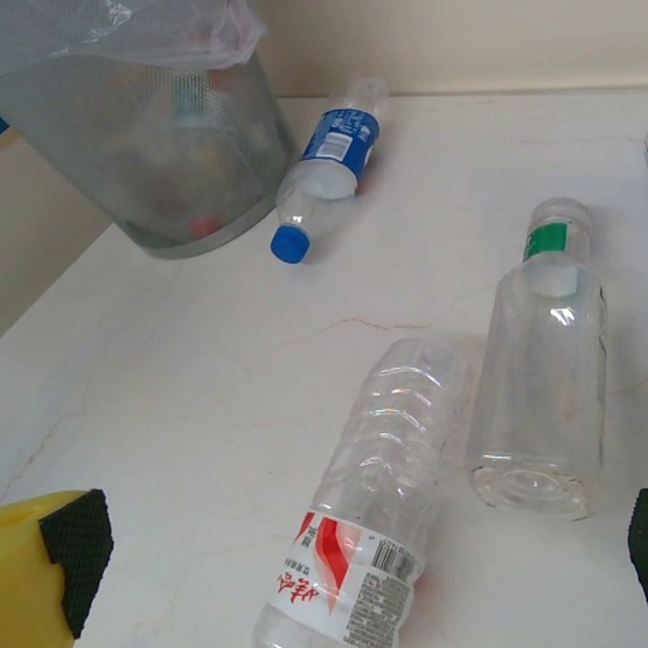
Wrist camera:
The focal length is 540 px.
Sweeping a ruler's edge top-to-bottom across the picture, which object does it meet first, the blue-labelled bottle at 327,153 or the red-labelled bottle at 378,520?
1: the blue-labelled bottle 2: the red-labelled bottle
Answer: 1
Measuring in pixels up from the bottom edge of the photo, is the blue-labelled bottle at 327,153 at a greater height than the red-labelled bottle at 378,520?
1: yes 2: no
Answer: 1
